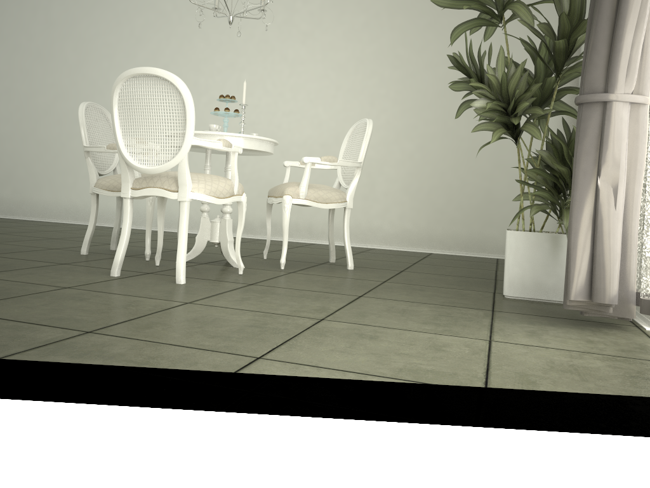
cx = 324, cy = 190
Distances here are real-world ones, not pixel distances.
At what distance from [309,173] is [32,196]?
499 centimetres

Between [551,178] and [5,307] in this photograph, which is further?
[551,178]

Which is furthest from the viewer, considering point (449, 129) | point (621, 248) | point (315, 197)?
point (449, 129)

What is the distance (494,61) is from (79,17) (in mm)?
5013

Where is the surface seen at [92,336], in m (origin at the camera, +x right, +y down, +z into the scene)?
(-0.71, 0.44, 1.71)

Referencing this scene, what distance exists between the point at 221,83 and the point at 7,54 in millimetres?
3158

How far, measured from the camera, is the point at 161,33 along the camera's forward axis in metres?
6.59

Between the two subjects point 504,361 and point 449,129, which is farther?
point 449,129

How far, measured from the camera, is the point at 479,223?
214 inches

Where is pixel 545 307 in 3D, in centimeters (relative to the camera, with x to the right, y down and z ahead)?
(107, 56, 272)

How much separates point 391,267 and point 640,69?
7.32 feet

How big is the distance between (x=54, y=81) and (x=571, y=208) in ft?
21.8

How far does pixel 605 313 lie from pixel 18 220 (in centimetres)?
679

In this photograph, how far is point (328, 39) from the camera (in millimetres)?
5965

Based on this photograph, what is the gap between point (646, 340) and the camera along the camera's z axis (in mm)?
2096

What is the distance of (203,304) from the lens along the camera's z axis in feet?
7.55

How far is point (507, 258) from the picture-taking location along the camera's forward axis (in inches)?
116

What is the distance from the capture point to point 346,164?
3722 mm

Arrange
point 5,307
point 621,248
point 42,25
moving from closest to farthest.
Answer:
point 5,307
point 621,248
point 42,25

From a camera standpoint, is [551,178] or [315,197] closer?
[551,178]

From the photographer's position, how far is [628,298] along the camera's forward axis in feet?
7.35

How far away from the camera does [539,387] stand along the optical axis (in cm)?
146

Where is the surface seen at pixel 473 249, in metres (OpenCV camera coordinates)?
(1.44, 0.57, 5.44)
